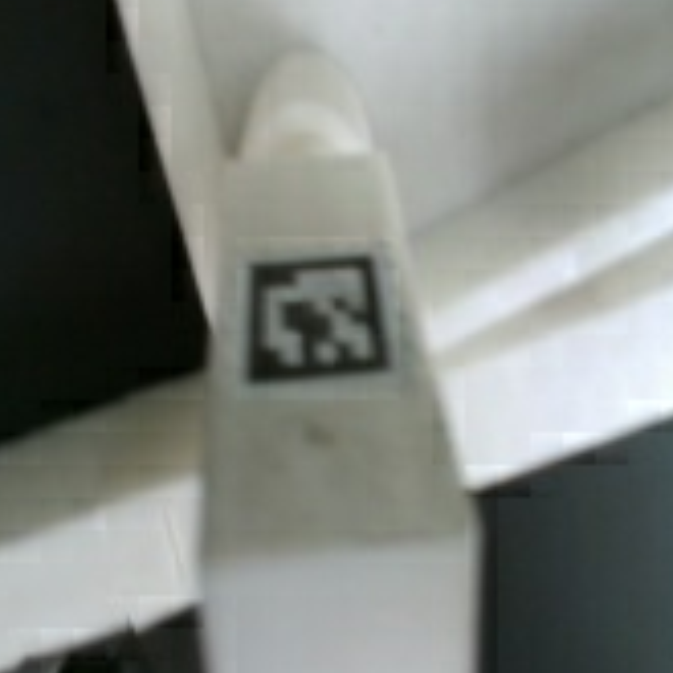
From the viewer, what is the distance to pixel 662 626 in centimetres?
21.5

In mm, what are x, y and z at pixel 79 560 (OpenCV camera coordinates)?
(-64, 32, 165)

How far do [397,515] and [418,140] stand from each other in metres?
0.101

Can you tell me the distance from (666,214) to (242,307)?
10.3cm

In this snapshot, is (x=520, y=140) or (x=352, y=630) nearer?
(x=352, y=630)

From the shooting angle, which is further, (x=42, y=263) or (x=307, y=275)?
(x=42, y=263)

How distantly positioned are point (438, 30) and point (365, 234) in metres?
0.063

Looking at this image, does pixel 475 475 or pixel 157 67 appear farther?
pixel 475 475

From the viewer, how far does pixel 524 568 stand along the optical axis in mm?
207

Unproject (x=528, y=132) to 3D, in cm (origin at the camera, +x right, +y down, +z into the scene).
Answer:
(5.0, -3.0, 16.6)

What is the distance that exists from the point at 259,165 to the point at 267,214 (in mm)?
12

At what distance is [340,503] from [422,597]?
1.1 cm

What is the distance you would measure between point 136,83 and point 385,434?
0.105 m

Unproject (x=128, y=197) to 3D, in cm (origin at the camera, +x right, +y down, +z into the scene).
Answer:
(-5.3, -2.0, 17.0)

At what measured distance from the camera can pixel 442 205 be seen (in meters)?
0.171

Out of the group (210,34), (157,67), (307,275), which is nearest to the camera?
(307,275)

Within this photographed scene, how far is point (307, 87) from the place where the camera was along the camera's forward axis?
0.146m

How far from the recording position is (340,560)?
0.240 ft

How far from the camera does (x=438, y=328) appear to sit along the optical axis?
0.498 ft

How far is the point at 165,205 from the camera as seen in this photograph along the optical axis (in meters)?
0.171

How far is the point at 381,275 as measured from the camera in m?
0.103

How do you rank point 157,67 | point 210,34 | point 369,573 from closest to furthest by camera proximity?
point 369,573
point 157,67
point 210,34

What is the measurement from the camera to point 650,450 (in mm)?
195
